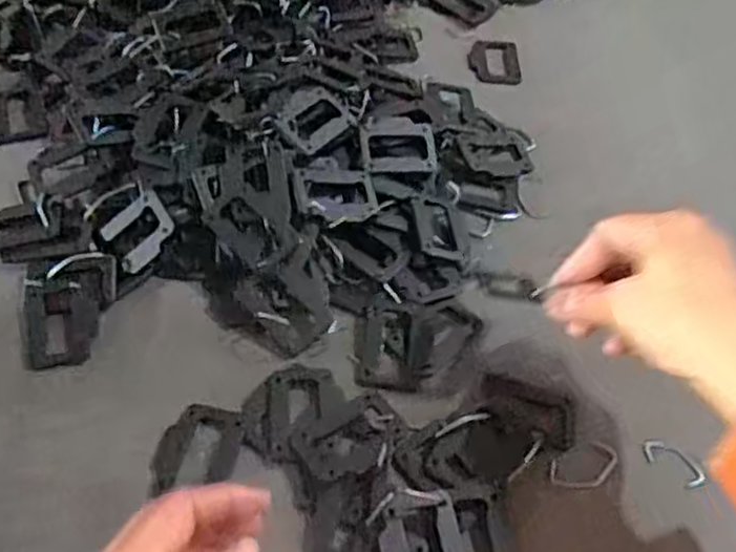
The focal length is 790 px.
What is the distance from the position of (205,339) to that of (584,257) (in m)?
0.21

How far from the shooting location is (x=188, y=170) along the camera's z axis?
1.574 feet

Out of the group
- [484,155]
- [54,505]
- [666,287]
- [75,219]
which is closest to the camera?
[666,287]

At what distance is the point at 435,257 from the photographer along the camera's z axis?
47.1cm

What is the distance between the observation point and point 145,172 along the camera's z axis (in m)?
0.48

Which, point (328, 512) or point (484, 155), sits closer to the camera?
point (328, 512)

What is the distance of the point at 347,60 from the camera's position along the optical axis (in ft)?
1.93

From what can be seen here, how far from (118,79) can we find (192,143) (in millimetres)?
102

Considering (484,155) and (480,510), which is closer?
(480,510)

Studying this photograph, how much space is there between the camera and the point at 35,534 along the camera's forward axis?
36.5 centimetres

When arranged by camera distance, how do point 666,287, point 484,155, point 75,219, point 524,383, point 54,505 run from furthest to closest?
point 484,155, point 75,219, point 524,383, point 54,505, point 666,287

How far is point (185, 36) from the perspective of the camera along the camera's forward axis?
576 mm

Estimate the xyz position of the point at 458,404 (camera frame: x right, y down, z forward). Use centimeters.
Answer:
(4.8, 6.8, 41.7)

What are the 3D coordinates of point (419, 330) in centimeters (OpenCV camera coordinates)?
(2.9, 3.1, 44.9)

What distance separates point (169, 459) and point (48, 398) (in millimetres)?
76

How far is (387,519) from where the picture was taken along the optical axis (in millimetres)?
363

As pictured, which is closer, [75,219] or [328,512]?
[328,512]

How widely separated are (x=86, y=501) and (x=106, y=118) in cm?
24.9

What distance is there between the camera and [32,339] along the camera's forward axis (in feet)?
1.40

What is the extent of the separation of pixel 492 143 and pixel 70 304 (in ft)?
0.97

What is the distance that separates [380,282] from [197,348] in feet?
0.36

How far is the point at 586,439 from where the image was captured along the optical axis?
0.41m

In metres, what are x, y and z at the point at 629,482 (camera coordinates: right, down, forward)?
(0.132, 0.104, 0.403)
